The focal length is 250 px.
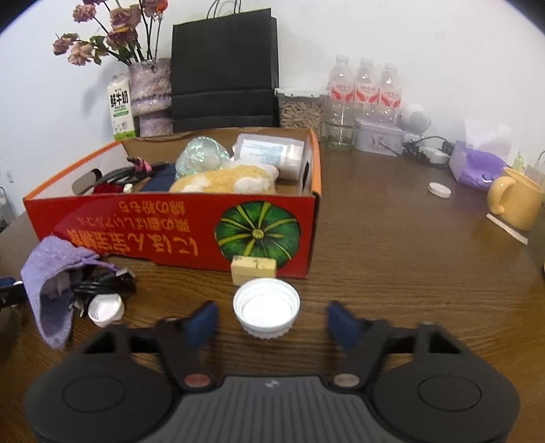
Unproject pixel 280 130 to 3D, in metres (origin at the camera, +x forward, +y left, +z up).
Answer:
(0.334, -0.010, 0.165)

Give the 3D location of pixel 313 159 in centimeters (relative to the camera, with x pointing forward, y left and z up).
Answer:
(21.2, -3.5, 7.6)

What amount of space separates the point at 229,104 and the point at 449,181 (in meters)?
0.500

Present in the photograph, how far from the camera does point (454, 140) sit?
551 millimetres

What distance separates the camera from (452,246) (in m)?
0.231

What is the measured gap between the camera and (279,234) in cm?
17.0

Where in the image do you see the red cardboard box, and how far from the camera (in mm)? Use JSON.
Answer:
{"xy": [170, 228], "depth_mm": 178}

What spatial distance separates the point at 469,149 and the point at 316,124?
1.134 ft

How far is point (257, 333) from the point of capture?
150 mm

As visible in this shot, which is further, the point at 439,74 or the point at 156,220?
the point at 439,74

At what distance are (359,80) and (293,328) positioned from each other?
0.601 m

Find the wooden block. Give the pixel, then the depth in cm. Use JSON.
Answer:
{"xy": [254, 269], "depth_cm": 17.7}

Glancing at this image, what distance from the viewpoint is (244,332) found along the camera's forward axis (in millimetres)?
158

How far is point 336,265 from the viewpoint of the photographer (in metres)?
0.210

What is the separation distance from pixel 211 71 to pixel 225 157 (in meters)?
0.376

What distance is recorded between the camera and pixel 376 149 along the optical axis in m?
0.502

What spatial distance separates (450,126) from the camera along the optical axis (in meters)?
0.530

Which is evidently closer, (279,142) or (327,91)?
(279,142)

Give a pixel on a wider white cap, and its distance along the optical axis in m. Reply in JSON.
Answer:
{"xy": [266, 308], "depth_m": 0.152}

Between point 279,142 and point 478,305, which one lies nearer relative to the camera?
point 478,305
